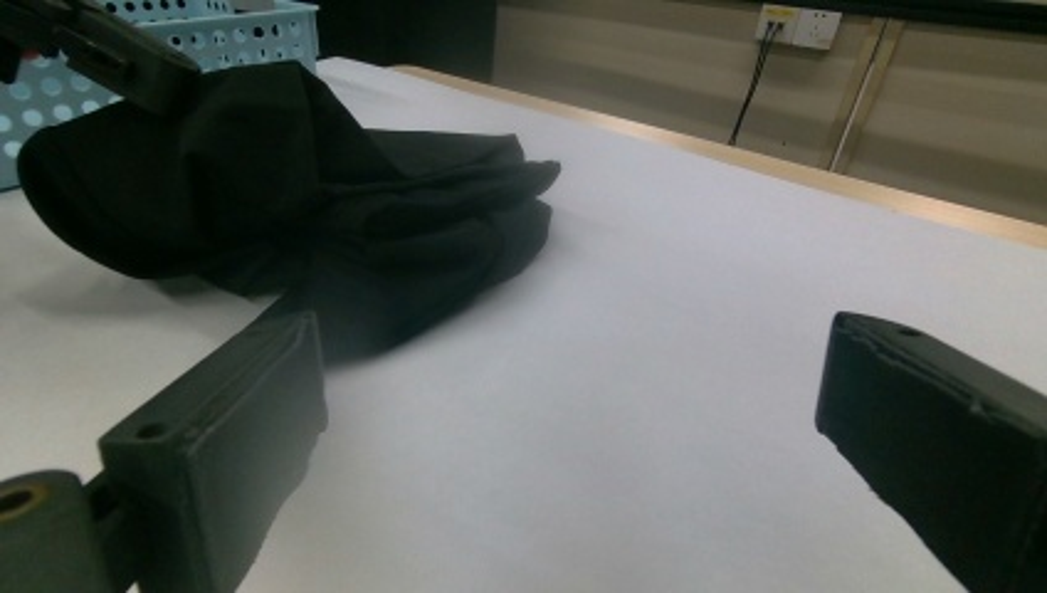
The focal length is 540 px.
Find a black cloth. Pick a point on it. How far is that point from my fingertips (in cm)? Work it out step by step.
Where the fingertips would meet: pixel (565, 327), depth ≈ 11.2 cm
Black cloth: pixel (248, 191), depth ≈ 22.4 cm
Ahead = object depth − fingertip depth = 22.4 − 11.2 = 11.2 cm
Right of the fingertips ≈ -12.4 cm
Down from the fingertips ≈ -5.0 cm
Total distance = √(ahead² + right² + down²) = √(11.2² + (-12.4)² + (-5.0)²) = 17.4 cm
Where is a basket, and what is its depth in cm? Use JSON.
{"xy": [228, 40], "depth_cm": 38.1}
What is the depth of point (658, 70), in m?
1.453
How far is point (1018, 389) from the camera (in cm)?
6.5
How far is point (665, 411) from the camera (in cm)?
20.1
